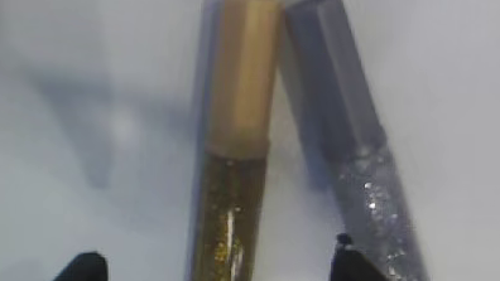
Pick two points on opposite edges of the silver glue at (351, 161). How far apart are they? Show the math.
Actual size ≈ 1.3 cm
Edges: (329, 168), (389, 150)
Size in pixels = √((389 − 329)² + (168 − 150)²) = 63 px
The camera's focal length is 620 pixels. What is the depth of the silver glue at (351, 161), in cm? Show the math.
Distance from the camera = focal length × actual size / size in pixels = 620 × 1.3 / 63 = 12.8 cm
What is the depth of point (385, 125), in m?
0.14
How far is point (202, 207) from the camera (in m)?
0.14
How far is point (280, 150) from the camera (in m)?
0.14
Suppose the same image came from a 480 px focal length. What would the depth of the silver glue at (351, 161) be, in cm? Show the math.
Distance from the camera = focal length × actual size / size in pixels = 480 × 1.3 / 63 = 9.9 cm
